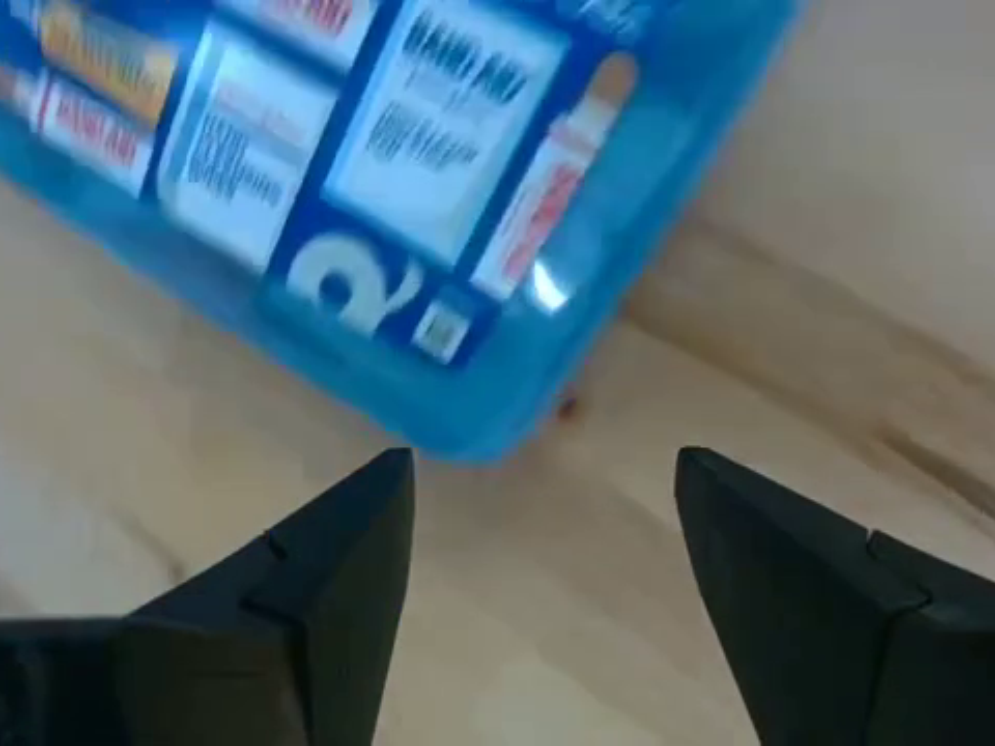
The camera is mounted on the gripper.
What's the depth to the first-aid box at (388,173)?
[A] 48.2 centimetres
[B] 103.6 centimetres
[C] 10.4 centimetres
[D] 22.4 centimetres
C
Tell me the sideways distance I'd have to cover to line up with the first-aid box at (388,173).
[A] right by 2.8 centimetres
[B] left by 2.8 centimetres
B
In the camera on the hand, the first-aid box at (388,173) is how much up or down from the gripper center line?
[A] down by 4.7 centimetres
[B] up by 4.7 centimetres
B
